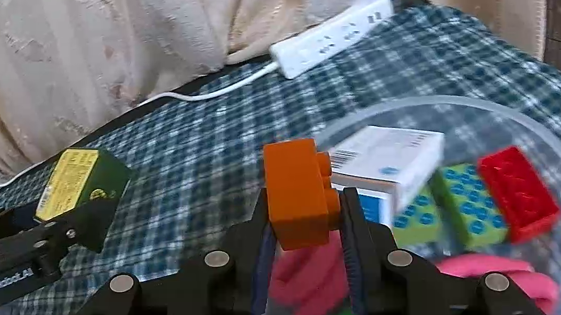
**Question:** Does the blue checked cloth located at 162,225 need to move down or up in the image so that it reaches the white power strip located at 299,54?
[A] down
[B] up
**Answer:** [B]

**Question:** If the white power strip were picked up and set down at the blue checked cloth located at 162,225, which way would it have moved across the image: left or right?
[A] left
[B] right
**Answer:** [A]

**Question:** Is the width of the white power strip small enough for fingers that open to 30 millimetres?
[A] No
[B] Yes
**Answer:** [A]

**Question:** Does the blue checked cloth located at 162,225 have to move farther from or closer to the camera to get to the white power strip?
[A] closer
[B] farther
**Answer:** [B]

